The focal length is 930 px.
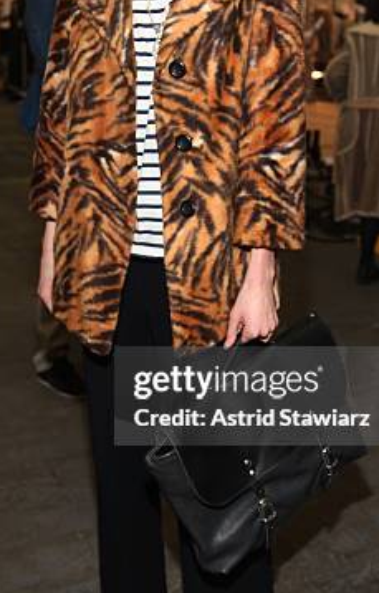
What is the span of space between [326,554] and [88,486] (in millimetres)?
736

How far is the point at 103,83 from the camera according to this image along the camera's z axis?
1496 mm

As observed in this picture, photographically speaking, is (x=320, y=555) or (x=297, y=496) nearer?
(x=297, y=496)

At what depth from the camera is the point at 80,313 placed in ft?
5.24

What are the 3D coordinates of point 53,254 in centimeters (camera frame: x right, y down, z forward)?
(-24, -8, 166)

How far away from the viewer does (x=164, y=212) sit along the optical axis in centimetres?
147

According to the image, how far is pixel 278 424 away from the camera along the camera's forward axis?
1518mm

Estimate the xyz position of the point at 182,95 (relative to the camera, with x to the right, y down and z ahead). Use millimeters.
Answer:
(-10, -312, 1422)

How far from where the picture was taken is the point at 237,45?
4.67 ft

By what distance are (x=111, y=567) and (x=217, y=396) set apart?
1.91ft

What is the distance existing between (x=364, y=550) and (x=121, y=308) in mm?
1176

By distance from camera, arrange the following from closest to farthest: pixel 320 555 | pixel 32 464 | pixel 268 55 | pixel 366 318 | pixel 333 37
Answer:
1. pixel 268 55
2. pixel 320 555
3. pixel 32 464
4. pixel 366 318
5. pixel 333 37

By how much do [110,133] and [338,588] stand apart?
132cm

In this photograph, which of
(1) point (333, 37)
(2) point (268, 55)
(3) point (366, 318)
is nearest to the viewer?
(2) point (268, 55)

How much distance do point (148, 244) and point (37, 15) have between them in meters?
1.53

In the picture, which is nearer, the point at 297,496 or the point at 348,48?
the point at 297,496

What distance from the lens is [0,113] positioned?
565 inches

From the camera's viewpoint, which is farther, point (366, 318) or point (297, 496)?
point (366, 318)

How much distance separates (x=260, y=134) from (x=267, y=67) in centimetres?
11

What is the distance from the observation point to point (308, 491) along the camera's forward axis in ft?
5.00

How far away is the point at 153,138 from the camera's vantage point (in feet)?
4.88

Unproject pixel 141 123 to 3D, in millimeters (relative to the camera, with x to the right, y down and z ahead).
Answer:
(-78, -280, 1490)

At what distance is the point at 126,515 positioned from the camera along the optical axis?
1809mm
